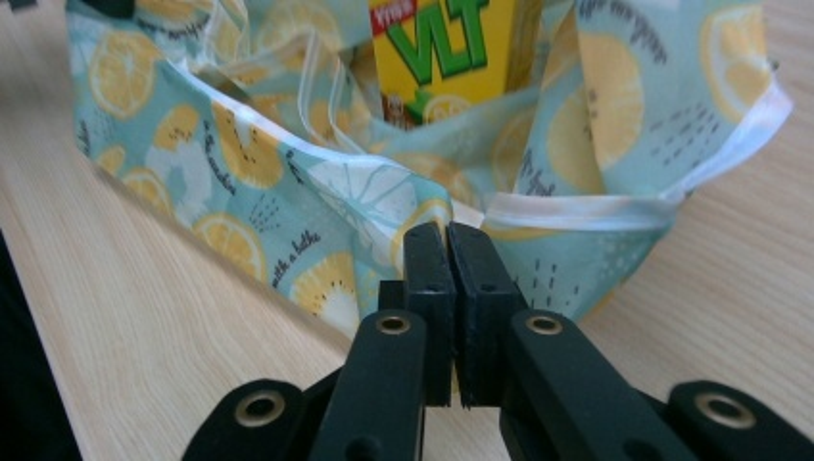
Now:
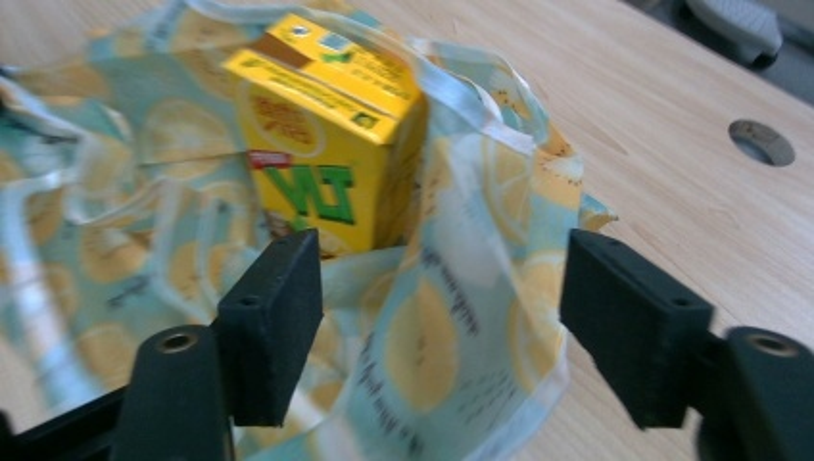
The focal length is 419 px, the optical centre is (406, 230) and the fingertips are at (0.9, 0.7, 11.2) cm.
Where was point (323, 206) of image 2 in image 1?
[450, 57]
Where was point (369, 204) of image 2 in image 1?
[507, 23]
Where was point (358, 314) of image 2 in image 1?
[491, 169]
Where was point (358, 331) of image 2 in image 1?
[494, 186]
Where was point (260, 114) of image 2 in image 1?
out of view
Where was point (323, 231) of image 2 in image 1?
[447, 97]
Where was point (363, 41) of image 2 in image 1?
out of view
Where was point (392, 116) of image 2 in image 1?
out of view
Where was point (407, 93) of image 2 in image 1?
out of view
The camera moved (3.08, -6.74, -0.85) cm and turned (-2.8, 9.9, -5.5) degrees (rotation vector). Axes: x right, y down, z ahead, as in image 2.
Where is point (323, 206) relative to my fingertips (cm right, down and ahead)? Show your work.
Same point in image 1: (450, 57)
Lens distortion: small
Without the rotation = (450, 57) rotated by (2.8, -9.9, 5.5) degrees = (395, 35)
Shift in y = 35 - 206 = -171 px
Pixels from centre = 35 - 230 = -195 px
Depth = (focal length * move down - pixels from centre * move ahead) / shift = (419 * (-6.74) - (-195) * (-0.85)) / (-171) = (-2824.06 - 165.75) / (-171) = -2989.81 / (-171) = 17.5 cm
Right of the camera = (x - centre x) * depth / focal length = (323 - 406) * 17.5 / 419 = -3.5 cm
Down from the camera = (y - centre y) * depth / focal length = (206 - 230) * 17.5 / 419 = -1.0 cm
Offset = (right, down, depth) - fingertips = (-3.5, -1.0, 17.5) - (0.9, 0.7, 11.2) = (-4.4, -1.7, 6.3) cm
If I closed now, would that point be between the fingertips? no
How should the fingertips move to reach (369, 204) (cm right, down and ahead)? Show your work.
Same point in image 1: (507, 23)
Lens distortion: small
Without the rotation = (507, 23) rotated by (2.8, -9.9, 5.5) degrees = (454, 11)
Shift in y = 11 - 204 = -193 px
Pixels from centre = 11 - 230 = -219 px
Depth = (focal length * move down - pixels from centre * move ahead) / shift = (419 * (-6.74) - (-219) * (-0.85)) / (-193) = (-2824.06 - 186.15) / (-193) = -3010.21 / (-193) = 15.6 cm
Right of the camera = (x - centre x) * depth / focal length = (369 - 406) * 15.6 / 419 = -1.4 cm
Down from the camera = (y - centre y) * depth / focal length = (204 - 230) * 15.6 / 419 = -1.0 cm
Offset = (right, down, depth) - fingertips = (-1.4, -1.0, 15.6) - (0.9, 0.7, 11.2) = (-2.3, -1.7, 4.4) cm
If I closed now, would that point be between the fingertips? no
